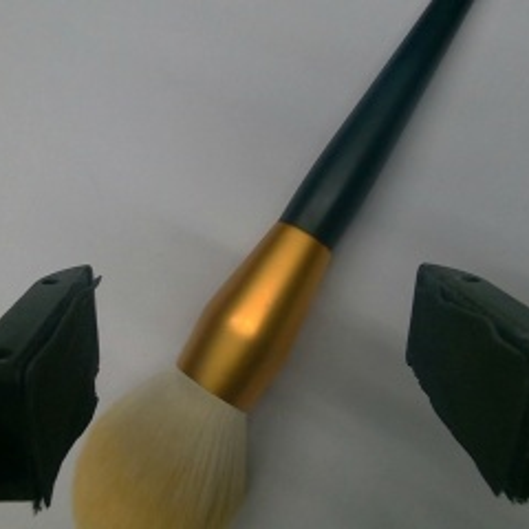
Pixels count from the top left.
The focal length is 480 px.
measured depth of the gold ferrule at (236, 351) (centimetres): 13
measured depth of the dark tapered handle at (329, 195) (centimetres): 13
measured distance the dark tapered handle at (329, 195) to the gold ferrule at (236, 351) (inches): 2
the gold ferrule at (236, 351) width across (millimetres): 24
